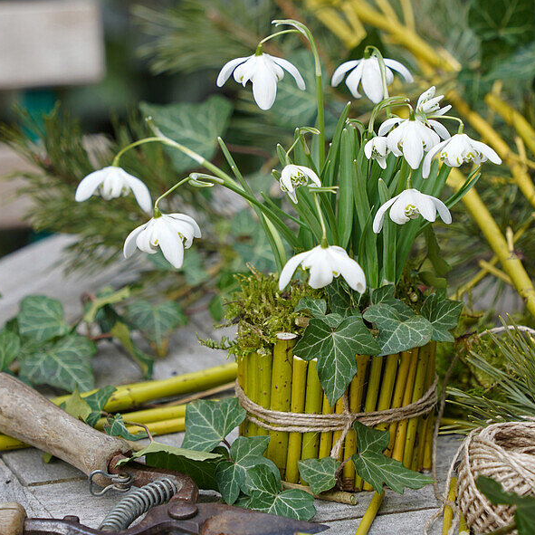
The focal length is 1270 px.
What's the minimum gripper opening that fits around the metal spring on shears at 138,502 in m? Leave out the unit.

0.013

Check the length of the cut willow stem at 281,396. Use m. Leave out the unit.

0.071

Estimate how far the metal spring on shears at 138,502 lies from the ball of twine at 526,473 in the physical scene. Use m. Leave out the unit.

0.185

